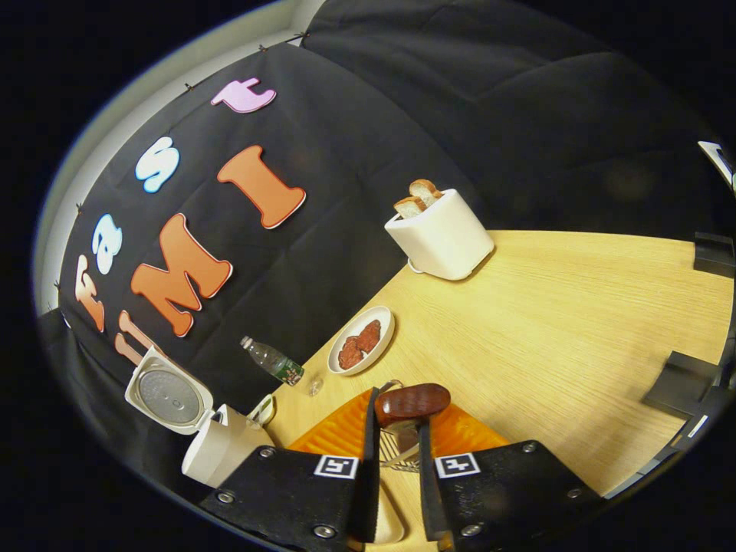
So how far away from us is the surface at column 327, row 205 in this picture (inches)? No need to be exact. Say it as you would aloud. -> twenty-eight inches
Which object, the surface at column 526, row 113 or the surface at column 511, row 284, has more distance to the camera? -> the surface at column 526, row 113
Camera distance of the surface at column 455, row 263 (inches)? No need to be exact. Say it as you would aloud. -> fifteen inches
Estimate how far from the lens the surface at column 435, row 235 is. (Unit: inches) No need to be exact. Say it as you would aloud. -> fifteen inches
